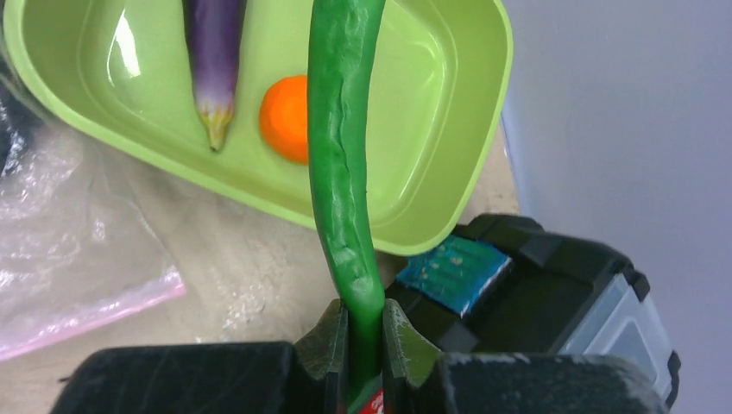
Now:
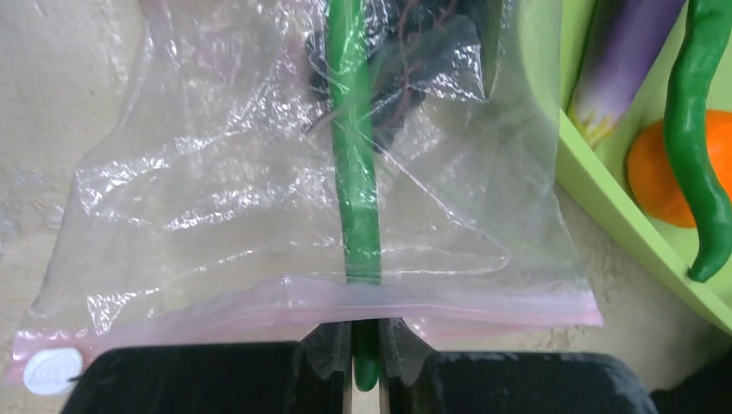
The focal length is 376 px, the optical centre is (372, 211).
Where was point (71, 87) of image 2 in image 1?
out of view
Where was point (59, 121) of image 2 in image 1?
out of view
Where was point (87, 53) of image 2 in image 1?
out of view
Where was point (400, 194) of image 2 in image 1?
[62, 206]
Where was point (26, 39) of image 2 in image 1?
out of view
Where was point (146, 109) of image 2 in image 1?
out of view
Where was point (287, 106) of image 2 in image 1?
out of view
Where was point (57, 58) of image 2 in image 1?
out of view
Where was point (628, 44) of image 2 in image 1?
[206, 50]
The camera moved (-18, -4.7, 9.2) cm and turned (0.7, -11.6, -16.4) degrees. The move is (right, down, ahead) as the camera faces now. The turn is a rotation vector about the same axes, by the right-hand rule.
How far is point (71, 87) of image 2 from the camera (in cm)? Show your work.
Match in image 1: out of view, so can't triangulate
Depth ≈ 18.7 cm
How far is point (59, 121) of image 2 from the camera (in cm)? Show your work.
Match in image 1: out of view, so can't triangulate
Depth ≈ 18.8 cm
